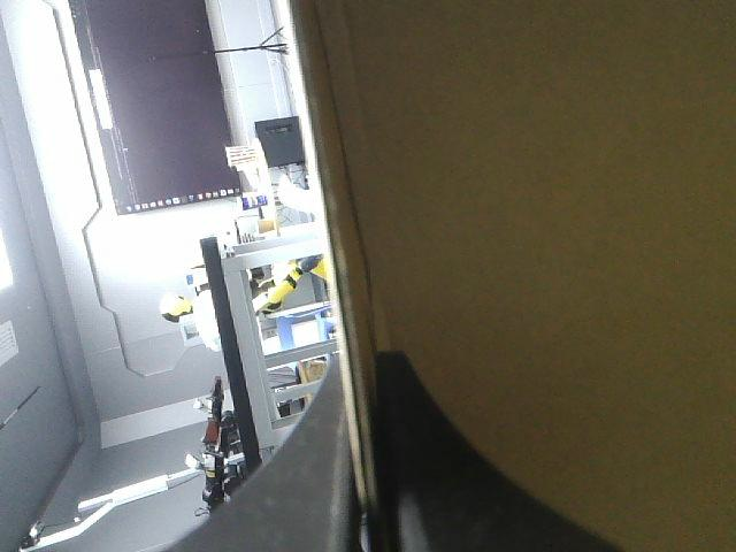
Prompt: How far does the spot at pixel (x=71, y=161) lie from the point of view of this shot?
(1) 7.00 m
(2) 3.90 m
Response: 2

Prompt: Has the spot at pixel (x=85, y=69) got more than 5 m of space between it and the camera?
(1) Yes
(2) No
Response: 2

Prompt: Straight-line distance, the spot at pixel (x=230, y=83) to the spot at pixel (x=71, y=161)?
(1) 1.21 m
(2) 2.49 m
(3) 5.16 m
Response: 1

